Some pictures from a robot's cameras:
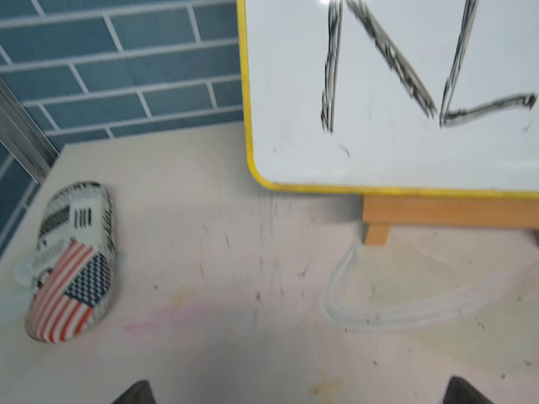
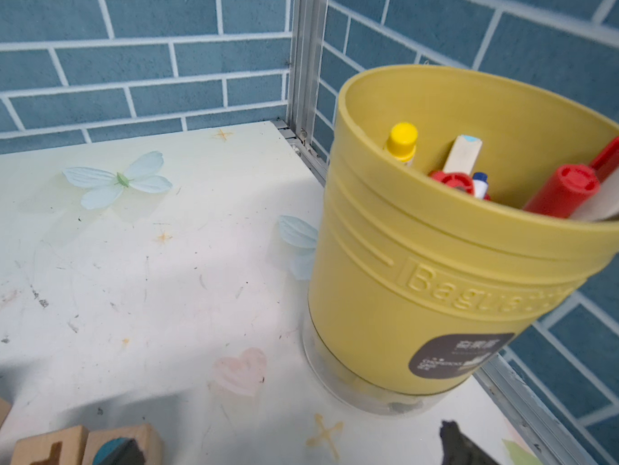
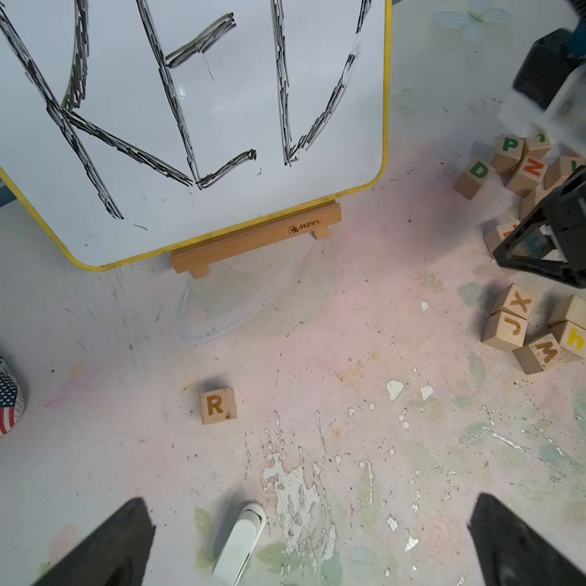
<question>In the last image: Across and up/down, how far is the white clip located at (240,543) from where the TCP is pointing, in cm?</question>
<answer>Left by 6.2 centimeters, down by 21.9 centimeters</answer>
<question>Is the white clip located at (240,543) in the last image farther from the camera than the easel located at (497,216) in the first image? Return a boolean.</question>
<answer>True</answer>
